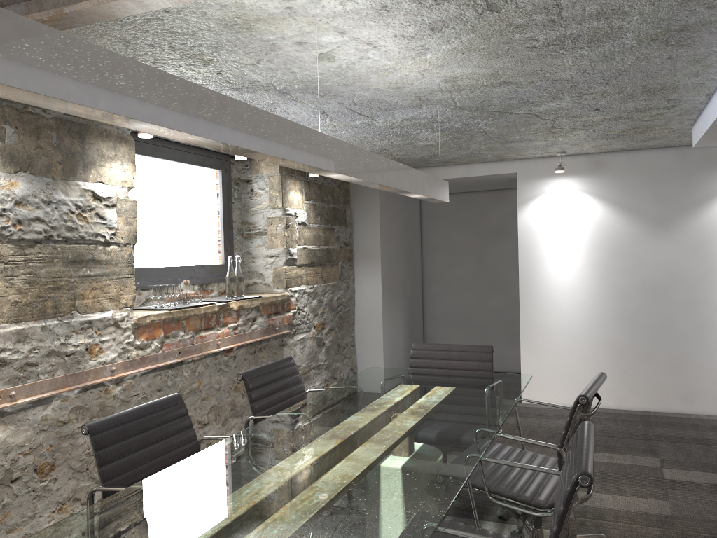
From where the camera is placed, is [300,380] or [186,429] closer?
[186,429]

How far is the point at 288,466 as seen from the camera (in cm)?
193

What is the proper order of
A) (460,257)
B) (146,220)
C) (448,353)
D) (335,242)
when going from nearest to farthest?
(448,353) → (146,220) → (335,242) → (460,257)

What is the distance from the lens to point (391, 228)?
20.5 ft

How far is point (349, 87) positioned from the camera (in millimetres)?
2939

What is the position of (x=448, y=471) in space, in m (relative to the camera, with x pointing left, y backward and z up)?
(-0.27, -1.85, -0.60)

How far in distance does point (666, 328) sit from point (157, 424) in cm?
426

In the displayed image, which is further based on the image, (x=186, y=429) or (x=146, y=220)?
(x=146, y=220)

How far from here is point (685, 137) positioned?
4567 millimetres

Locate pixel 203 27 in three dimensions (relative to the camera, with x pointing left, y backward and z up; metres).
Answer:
(0.53, -2.12, 0.82)

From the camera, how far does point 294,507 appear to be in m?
1.62

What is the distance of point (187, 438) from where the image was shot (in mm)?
2384

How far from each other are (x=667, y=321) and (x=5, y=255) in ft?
15.4

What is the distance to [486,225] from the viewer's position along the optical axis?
6.92 m

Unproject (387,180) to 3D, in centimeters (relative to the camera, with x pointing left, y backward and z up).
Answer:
(-11, -245, 35)

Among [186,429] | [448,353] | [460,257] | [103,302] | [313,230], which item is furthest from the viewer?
[460,257]

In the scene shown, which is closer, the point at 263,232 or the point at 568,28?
the point at 568,28

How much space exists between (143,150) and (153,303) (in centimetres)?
96

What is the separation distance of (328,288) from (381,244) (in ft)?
2.60

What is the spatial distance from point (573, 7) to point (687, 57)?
889mm

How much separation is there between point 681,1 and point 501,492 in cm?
182

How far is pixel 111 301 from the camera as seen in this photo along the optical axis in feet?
10.3

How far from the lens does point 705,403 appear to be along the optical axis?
16.2 ft
